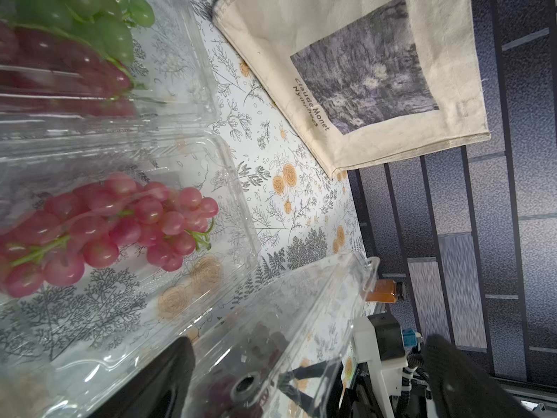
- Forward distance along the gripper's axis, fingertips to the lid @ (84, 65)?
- 10.0 centimetres
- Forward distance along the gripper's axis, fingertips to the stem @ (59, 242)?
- 5.8 centimetres
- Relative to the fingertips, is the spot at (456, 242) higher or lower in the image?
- Higher
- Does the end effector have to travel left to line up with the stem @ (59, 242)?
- Yes
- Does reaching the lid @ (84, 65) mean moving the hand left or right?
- Left
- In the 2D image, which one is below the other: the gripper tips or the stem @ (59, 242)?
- The gripper tips
